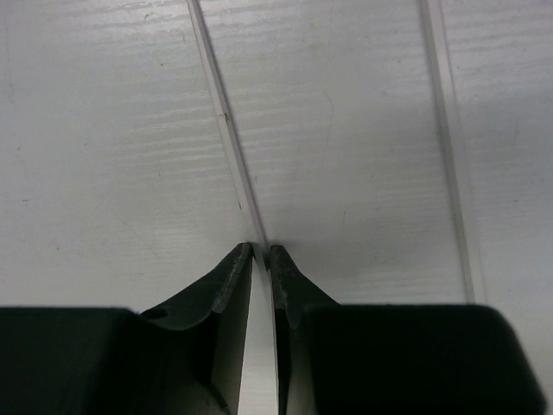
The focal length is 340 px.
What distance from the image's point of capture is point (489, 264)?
141mm

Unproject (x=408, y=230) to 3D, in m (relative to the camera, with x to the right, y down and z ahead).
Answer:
(0.056, 0.007, 0.140)

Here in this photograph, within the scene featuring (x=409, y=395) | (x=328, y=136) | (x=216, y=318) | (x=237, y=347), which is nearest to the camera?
(x=409, y=395)

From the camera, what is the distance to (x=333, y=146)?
0.131 m

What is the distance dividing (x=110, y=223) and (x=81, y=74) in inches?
2.50

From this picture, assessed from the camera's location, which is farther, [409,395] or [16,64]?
[16,64]

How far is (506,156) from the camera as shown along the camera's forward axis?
0.125 metres

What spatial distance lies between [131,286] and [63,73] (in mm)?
98

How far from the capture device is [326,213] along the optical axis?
141mm

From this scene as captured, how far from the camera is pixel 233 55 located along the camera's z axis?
0.123m

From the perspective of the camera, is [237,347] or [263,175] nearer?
[237,347]

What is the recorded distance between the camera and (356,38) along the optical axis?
11.7cm

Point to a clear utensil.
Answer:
(226,130)

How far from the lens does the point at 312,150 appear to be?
132mm

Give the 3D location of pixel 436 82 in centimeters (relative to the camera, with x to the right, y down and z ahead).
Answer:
(5.8, -4.6, 11.9)

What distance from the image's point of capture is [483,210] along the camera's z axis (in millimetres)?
133

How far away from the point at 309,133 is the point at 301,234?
1.69 inches

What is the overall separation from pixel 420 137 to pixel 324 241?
0.056 meters
